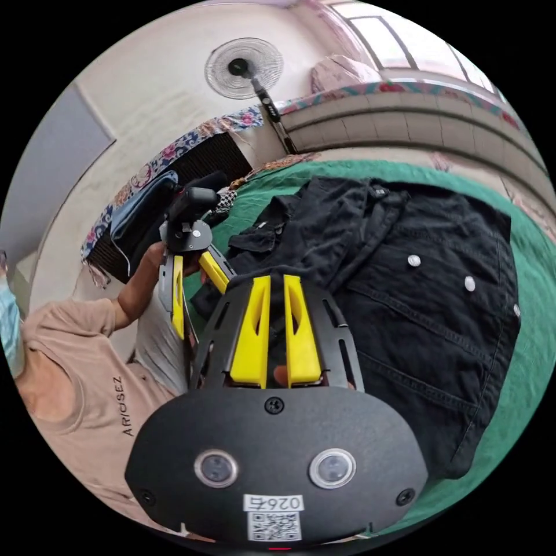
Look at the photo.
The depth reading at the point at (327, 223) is 12.8 in.
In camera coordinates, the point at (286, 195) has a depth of 18.2 in.
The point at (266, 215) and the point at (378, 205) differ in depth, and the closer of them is the point at (378, 205).
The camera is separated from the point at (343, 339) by 2.8 in.
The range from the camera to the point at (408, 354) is 5.8 in.
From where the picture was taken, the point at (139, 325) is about 14.5 in away.
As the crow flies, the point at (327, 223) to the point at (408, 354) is 11.0 in.
